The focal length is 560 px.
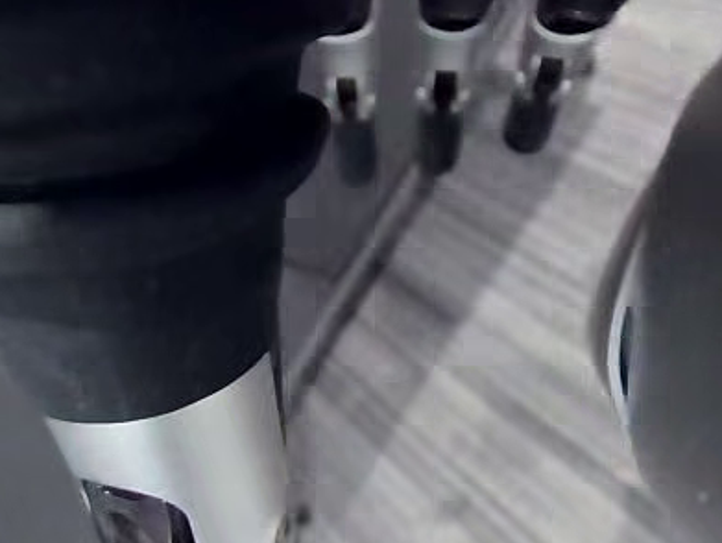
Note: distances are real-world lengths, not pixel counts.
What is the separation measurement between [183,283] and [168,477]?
0.027 m

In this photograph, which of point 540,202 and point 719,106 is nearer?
point 719,106

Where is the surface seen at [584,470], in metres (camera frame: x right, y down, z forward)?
(0.224, 0.198, 0.550)

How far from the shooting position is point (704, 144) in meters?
0.176

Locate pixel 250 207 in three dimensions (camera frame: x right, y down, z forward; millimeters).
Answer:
(-12, -7, 64)

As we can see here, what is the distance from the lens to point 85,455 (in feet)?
0.233

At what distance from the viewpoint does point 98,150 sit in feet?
0.183

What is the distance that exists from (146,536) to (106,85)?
0.184 ft

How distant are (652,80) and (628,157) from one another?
0.288ft

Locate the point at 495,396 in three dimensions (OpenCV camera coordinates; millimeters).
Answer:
(151, 138, 617)

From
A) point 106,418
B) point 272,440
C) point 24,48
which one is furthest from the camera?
point 272,440

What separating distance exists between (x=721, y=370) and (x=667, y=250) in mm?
39

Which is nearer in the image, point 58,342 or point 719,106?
point 58,342

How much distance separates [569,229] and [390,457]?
0.345 m

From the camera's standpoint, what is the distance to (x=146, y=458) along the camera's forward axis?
72 millimetres

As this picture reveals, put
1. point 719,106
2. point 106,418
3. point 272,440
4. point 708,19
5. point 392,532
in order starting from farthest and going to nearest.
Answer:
point 392,532, point 708,19, point 719,106, point 272,440, point 106,418

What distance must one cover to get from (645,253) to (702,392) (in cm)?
5.2

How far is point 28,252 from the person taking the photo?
5.5cm

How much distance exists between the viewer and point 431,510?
2.111 ft

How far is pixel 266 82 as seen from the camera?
0.063 meters

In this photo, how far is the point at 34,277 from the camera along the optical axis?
0.057m

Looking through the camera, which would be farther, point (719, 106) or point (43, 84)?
point (719, 106)

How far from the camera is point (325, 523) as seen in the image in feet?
2.397
